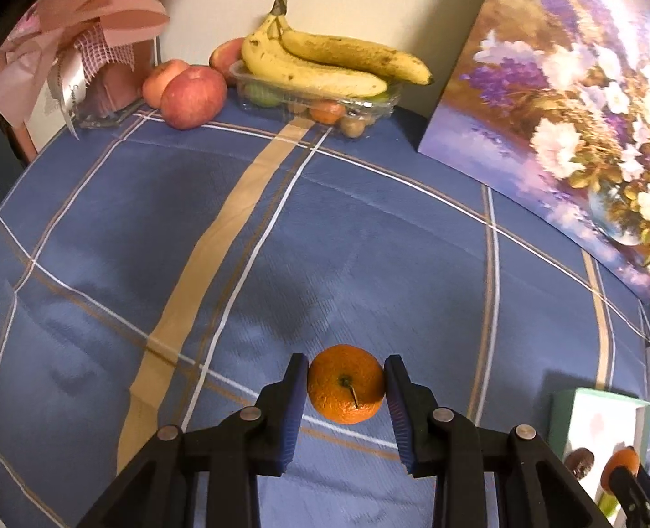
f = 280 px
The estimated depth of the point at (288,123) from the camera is 28.4 cm.
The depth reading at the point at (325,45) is 23.6 cm.
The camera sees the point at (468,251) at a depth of 23.4 cm.
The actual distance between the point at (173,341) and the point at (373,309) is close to 14.1 cm.
